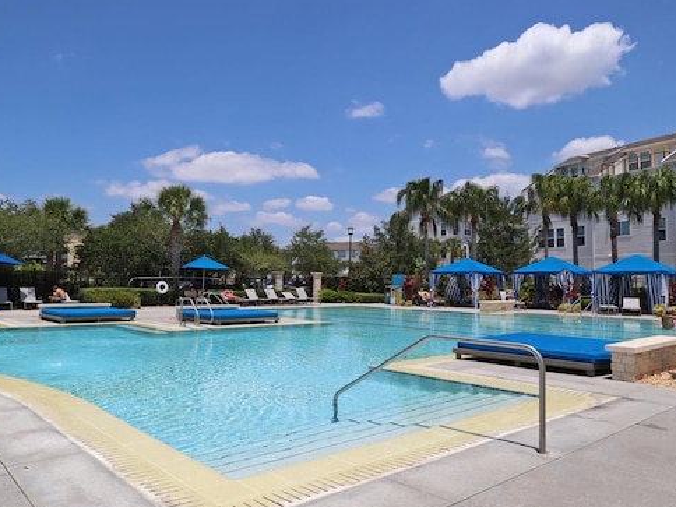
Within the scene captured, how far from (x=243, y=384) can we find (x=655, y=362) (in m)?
6.50

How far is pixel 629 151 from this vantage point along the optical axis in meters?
43.2

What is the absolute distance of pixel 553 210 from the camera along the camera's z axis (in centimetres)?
3342

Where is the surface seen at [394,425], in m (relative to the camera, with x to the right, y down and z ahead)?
(0.62, 1.93, 6.44)

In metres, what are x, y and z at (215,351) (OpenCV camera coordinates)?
(-2.83, 2.25, 12.89)

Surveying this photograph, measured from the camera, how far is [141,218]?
34435mm

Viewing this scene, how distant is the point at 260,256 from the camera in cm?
3719

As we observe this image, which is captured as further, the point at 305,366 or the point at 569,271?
the point at 569,271

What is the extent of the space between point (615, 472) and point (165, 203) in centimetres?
2807

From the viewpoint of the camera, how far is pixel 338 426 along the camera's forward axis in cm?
652

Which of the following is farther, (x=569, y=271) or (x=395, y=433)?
(x=569, y=271)

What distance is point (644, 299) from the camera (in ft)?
91.1

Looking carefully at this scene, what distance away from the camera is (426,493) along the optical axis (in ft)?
12.7

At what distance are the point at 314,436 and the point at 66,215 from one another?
104ft

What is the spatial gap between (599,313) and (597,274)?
1.81 metres

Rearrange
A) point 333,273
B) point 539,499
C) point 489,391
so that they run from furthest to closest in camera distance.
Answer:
point 333,273
point 489,391
point 539,499

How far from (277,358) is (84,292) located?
52.2 feet

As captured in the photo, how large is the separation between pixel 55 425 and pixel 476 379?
19.5 feet

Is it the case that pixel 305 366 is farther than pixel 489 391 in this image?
Yes

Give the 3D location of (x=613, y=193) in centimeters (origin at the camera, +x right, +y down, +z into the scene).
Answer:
(1468, -322, 3145)

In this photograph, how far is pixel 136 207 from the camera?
50.1m

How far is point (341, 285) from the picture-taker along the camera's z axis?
37.0 meters

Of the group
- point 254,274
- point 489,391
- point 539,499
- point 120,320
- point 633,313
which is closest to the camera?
point 539,499
